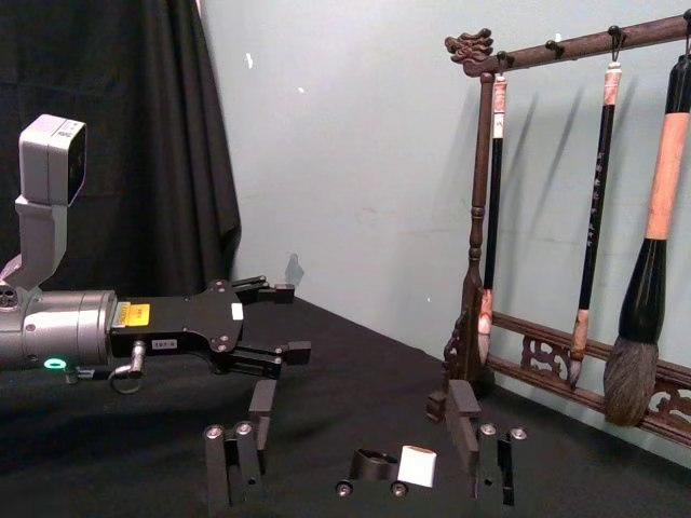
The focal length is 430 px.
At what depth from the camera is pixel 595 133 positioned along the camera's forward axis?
366 mm

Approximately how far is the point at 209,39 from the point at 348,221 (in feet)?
1.984

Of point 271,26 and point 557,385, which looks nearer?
point 557,385

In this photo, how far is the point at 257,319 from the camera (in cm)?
69.0

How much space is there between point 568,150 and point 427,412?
0.282m

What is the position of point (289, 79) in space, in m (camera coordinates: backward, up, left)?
(-0.722, 0.307, 0.091)

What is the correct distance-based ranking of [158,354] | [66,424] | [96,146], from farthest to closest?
[96,146]
[66,424]
[158,354]

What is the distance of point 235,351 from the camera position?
0.314m

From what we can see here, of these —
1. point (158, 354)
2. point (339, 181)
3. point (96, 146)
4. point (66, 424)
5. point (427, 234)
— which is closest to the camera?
point (158, 354)

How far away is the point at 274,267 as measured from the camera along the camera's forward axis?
0.861 metres

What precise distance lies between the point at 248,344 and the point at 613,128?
347mm

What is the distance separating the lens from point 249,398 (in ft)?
1.502

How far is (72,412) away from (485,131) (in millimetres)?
487

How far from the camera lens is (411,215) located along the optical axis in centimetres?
55.2

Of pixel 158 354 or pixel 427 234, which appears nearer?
pixel 158 354

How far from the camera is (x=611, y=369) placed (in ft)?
0.996

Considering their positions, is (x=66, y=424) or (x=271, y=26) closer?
(x=66, y=424)

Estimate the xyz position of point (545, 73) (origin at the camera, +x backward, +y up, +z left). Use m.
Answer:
(-0.390, 0.172, -0.187)

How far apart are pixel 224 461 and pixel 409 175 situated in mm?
464

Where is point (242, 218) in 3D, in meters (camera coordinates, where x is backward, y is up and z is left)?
(-0.946, 0.091, 0.224)

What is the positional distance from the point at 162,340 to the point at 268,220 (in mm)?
558

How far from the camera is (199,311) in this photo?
1.091 feet

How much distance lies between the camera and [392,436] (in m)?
0.393
